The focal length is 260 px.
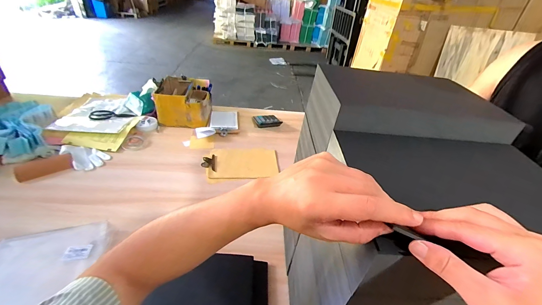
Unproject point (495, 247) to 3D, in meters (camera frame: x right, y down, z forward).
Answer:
(0.171, 0.072, 0.194)

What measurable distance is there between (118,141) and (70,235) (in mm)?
412

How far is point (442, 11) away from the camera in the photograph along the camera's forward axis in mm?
2072

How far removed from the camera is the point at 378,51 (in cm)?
232.6

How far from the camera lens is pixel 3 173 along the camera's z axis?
85.8 cm

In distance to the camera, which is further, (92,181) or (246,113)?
(246,113)

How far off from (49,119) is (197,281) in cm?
96.6

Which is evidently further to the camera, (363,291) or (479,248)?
(363,291)

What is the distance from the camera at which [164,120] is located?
1.09 meters

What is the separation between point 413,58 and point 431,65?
0.549 feet

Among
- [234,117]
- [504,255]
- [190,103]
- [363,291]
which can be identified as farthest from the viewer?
[234,117]

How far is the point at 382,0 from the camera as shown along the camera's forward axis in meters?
2.29

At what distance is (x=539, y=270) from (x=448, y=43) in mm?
2577

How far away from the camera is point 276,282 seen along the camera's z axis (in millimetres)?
615

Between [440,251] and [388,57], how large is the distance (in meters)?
2.45

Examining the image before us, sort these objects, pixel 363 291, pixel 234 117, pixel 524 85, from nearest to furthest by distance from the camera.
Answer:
pixel 363 291
pixel 524 85
pixel 234 117

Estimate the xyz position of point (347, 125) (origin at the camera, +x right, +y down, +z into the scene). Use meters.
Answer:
(0.119, -0.042, 0.396)

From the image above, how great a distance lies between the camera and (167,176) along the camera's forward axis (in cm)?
88.4

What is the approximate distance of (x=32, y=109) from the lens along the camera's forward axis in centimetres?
99.9

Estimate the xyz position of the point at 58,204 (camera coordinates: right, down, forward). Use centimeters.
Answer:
(-63.4, 15.5, 76.1)

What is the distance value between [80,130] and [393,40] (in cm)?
235.2

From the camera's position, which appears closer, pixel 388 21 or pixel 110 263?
pixel 110 263

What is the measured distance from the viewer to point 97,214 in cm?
77.2
